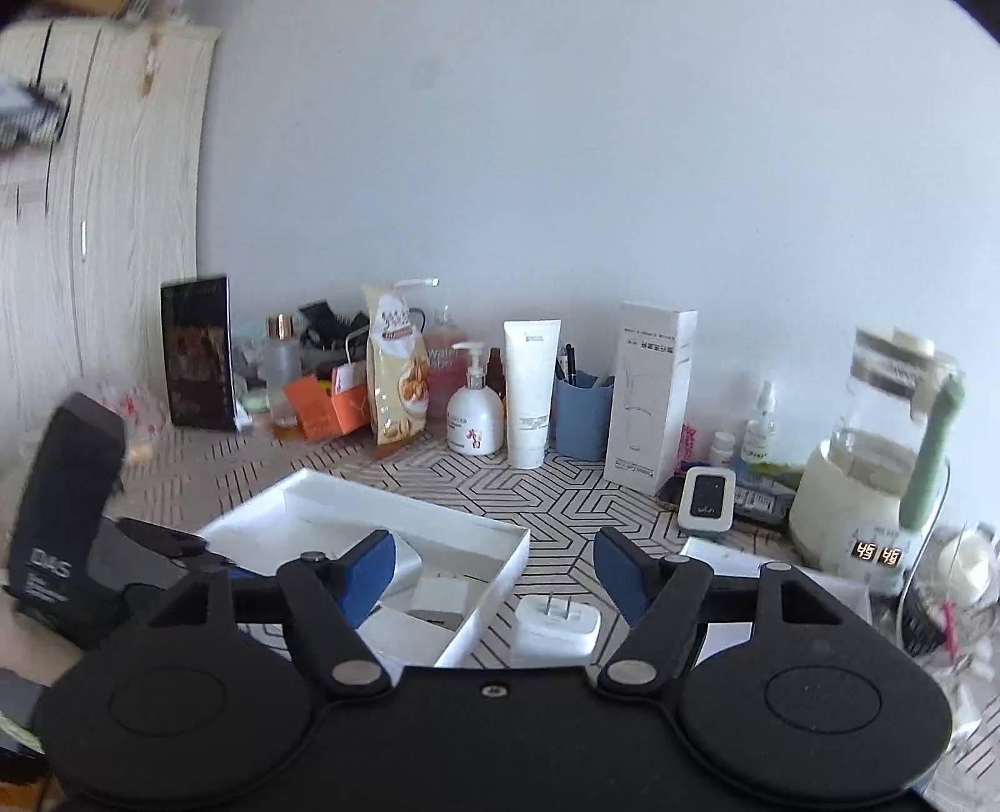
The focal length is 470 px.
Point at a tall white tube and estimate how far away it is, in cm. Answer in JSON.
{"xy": [529, 342], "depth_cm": 54.2}
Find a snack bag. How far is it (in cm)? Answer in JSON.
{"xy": [397, 368], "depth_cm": 58.2}
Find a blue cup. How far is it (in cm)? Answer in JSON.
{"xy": [581, 407], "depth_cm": 58.7}
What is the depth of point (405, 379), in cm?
59.5
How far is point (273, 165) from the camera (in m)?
0.807
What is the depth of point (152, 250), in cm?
87.0
